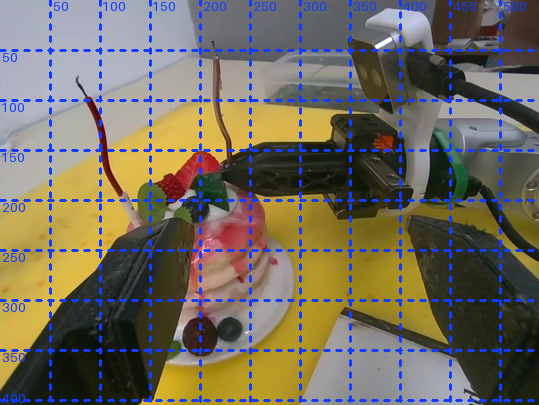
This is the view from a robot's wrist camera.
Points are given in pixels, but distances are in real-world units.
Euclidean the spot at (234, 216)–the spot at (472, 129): 15.6 centimetres.
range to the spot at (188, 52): 92.0 centimetres.
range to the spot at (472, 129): 20.4 centimetres.
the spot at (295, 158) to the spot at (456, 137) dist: 10.1 centimetres.
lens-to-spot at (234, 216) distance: 18.8 centimetres.
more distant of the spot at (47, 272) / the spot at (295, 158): The spot at (47, 272).
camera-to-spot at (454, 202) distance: 20.2 centimetres.
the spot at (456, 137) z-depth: 20.3 centimetres.
